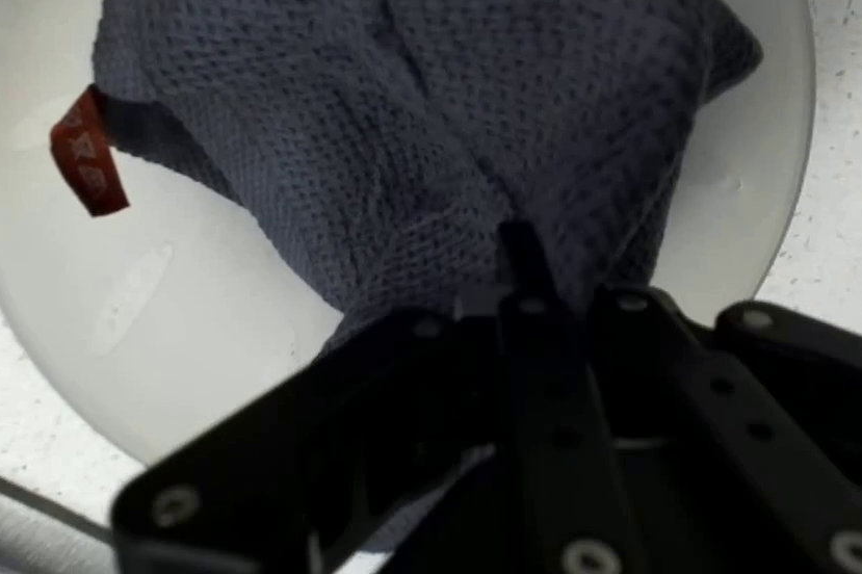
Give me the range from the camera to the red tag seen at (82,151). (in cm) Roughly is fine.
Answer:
Maybe 19 centimeters.
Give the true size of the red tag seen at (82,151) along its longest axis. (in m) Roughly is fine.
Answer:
My estimate is 0.03 meters.
